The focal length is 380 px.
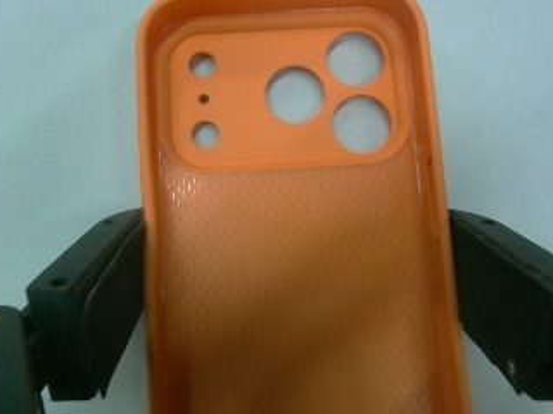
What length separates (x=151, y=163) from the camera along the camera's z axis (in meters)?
0.084

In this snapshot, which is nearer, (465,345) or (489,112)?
(465,345)

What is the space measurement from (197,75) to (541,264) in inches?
3.29

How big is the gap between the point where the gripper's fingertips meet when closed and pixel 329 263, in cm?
2.7

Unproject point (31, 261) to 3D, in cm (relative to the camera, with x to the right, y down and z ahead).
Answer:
(-6.8, 1.5, 10.0)

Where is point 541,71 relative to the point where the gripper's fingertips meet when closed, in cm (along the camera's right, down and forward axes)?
(7.5, -4.8, 0.2)

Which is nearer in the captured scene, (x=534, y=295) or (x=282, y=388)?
(x=534, y=295)

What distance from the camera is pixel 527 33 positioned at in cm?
11.7

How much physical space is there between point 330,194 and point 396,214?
16 millimetres

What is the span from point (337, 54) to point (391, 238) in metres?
0.048

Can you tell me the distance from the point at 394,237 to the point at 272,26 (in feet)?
0.197

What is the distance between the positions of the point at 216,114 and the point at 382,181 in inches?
1.71

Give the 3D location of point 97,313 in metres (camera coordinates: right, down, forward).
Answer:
(-0.031, 0.018, 0.063)

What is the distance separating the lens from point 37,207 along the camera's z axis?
10.2 cm

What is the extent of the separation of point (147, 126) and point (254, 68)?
3.1 centimetres

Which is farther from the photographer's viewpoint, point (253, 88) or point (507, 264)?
point (253, 88)

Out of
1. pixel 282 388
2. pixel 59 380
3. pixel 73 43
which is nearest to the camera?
pixel 59 380

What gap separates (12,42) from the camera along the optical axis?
108 mm

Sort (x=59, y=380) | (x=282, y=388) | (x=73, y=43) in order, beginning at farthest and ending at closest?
(x=73, y=43) > (x=282, y=388) > (x=59, y=380)

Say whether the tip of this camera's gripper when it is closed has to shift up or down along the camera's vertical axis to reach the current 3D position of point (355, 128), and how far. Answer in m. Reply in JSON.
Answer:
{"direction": "up", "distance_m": 0.027}

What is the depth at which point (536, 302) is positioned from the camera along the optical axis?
0.204 ft

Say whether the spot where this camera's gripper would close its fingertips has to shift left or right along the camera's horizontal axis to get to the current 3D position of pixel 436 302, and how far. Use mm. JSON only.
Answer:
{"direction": "right", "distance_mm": 33}

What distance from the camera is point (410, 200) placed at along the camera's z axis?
9.1 centimetres

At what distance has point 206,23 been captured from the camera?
9.2 cm

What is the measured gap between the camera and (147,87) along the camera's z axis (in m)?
0.085

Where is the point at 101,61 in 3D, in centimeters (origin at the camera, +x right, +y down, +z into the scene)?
(-5.2, -4.3, 10.9)

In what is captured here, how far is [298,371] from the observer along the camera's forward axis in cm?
8.7
